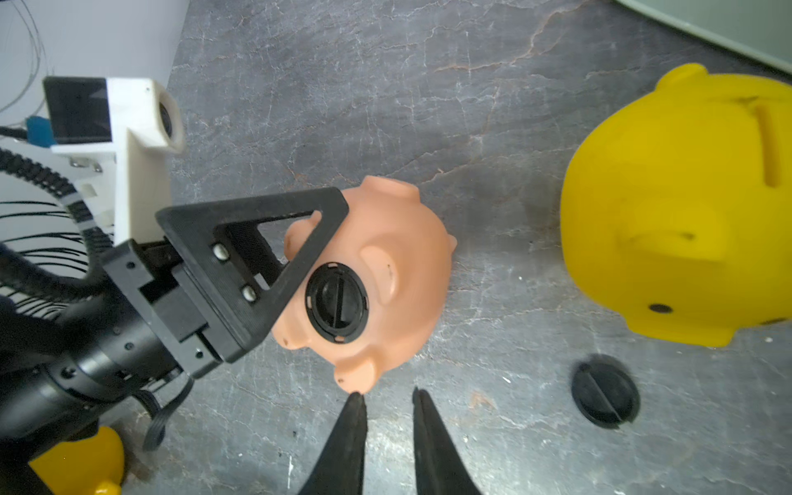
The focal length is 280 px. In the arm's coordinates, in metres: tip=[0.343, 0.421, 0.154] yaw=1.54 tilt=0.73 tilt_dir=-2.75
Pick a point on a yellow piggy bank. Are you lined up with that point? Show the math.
Yellow piggy bank: at (677, 193)
Spot straight below the gripper: (448, 347)
Offset right in the image: about 0.106 m
Offset up in the image: about 0.072 m
Image right, in the arm's axes = (cos(yaw), sin(yaw)) = (cos(1.54), sin(1.54)) = (0.031, 1.000)
Image up, in the arm's axes = (-sin(yaw), cos(yaw)) = (-1.000, 0.031)
Move = offset right * image right + offset up * image up = 0.106 * (0.031, 1.000) + 0.072 * (-1.000, 0.031) = (-0.069, 0.108) m
Target = tip + move = (0.343, 0.421) + (-0.069, 0.108) = (0.274, 0.529) m
Distance to move = sqrt((-0.069)^2 + 0.108^2) = 0.128 m
Lined up (within 0.02 m)? 0.128 >= 0.02, so no
